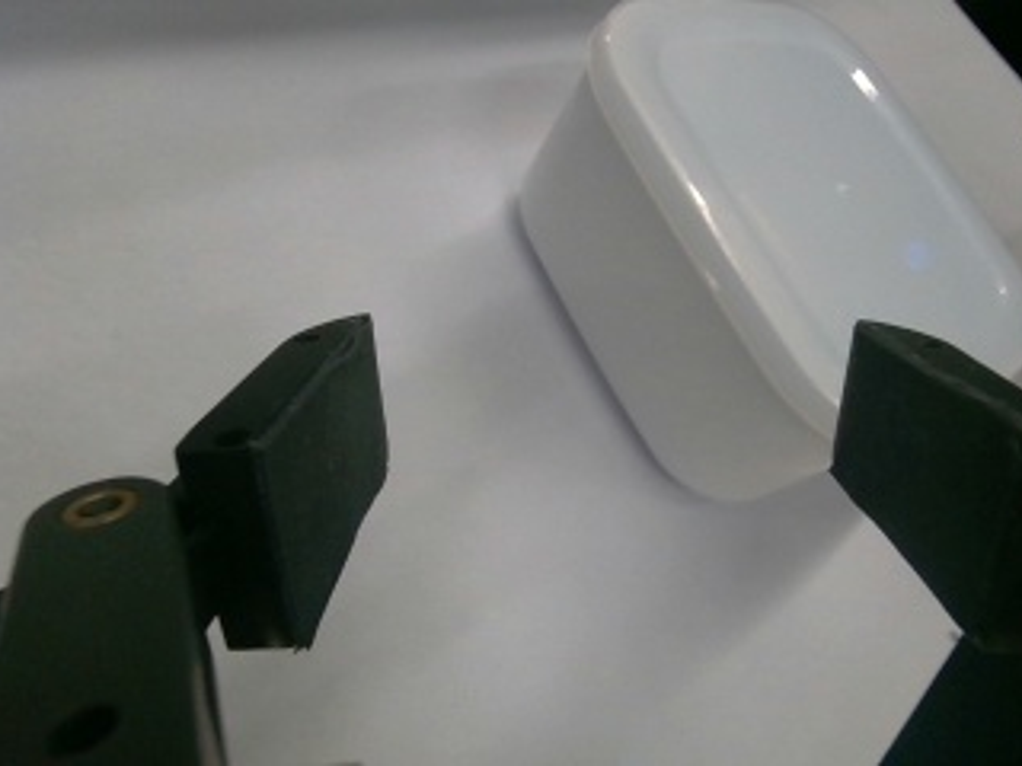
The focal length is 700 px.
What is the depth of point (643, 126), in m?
0.149
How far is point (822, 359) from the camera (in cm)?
14.1
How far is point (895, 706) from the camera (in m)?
0.191
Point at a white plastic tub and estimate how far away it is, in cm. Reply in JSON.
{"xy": [752, 215], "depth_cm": 15.1}
